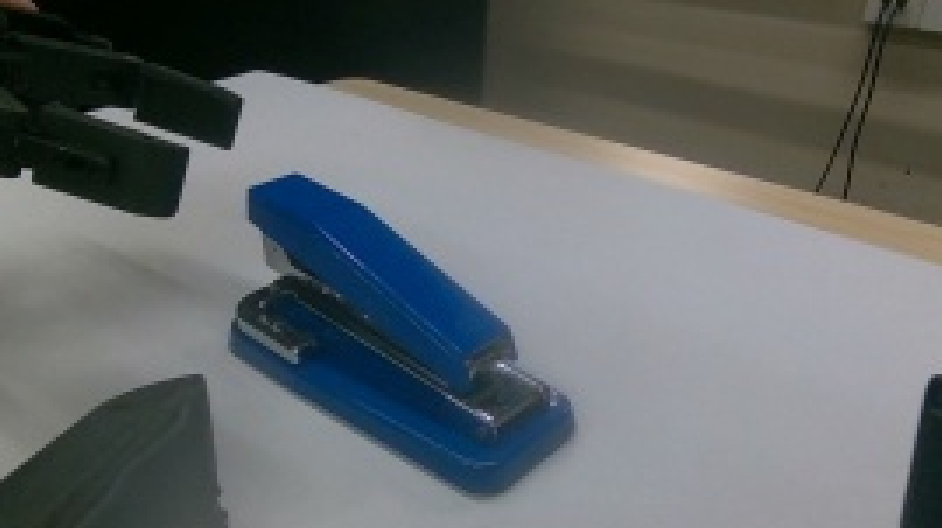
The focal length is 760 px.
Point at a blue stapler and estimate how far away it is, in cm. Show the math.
Pixel: (362, 330)
Edge pixels: (347, 418), (436, 267)
Size in the image = √((436 − 347)² + (418 − 267)²) = 175 px
Real size ≈ 5.7 cm
Distance = focal length × real size ÷ size in the image = 760 × 5.7 ÷ 175 = 24.8 cm
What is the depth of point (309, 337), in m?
0.27
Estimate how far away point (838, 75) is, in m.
1.32
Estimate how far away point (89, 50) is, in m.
0.28
